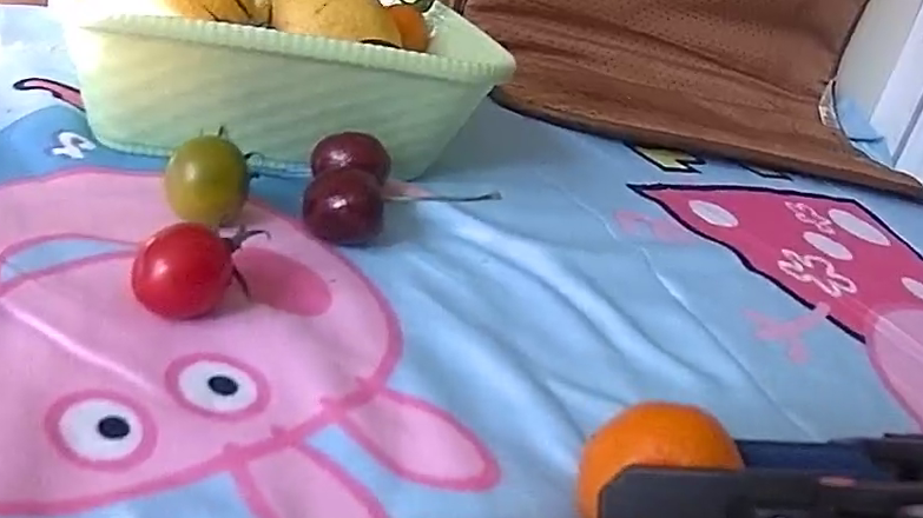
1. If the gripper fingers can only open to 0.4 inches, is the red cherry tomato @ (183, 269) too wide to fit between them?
yes
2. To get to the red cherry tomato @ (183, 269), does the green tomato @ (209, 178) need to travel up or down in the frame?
down
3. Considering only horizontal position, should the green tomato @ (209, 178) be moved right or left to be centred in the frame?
right
